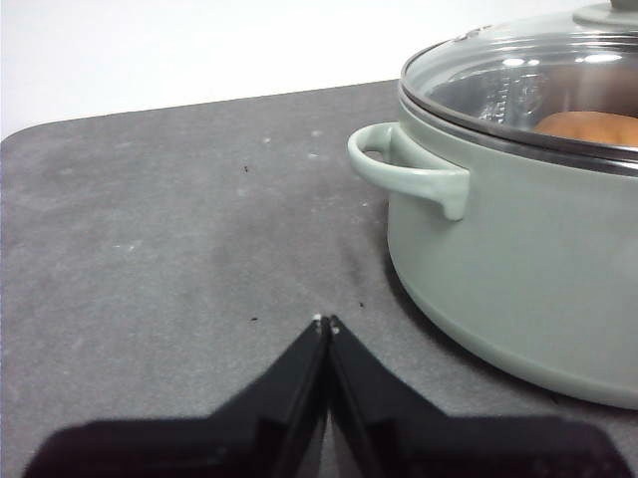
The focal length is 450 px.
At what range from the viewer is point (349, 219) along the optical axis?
39.6cm

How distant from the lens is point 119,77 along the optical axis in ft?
2.215

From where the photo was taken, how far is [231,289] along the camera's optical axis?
0.330m

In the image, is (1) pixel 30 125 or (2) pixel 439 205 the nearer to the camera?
(2) pixel 439 205

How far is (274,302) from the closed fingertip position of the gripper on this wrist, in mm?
185

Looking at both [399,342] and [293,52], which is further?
[293,52]

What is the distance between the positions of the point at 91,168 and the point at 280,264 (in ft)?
1.034

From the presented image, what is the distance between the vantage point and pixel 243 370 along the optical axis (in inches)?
10.47

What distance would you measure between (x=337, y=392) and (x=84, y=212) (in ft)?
1.381

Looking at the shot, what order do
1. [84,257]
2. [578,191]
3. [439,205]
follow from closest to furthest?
[578,191]
[439,205]
[84,257]

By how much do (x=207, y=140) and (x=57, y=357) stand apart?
0.355 metres

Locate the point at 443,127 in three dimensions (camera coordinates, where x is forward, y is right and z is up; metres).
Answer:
(0.205, 0.053, 0.051)

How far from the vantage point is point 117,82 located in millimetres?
678

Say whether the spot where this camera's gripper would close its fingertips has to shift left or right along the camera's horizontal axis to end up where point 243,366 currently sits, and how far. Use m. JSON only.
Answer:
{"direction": "left", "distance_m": 0.049}

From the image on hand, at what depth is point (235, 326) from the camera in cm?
29.8

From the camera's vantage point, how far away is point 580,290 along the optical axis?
18.4 cm

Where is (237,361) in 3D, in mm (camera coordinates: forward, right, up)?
(272, -53, -74)

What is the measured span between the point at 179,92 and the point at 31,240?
37.9 cm

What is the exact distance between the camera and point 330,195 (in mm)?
434

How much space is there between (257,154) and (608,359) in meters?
0.419

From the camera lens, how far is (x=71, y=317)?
316 millimetres

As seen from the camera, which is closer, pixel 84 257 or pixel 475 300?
pixel 475 300

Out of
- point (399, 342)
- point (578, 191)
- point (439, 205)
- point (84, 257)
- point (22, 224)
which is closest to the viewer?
point (578, 191)

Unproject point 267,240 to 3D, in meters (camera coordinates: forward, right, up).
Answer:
(0.379, -0.049, -0.001)

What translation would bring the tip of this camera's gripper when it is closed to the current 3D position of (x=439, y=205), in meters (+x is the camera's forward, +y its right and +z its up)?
(0.081, 0.053, 0.043)

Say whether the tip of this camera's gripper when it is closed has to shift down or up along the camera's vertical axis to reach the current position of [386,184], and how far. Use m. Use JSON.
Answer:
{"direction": "up", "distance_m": 0.052}

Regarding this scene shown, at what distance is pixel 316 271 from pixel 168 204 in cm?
19.0
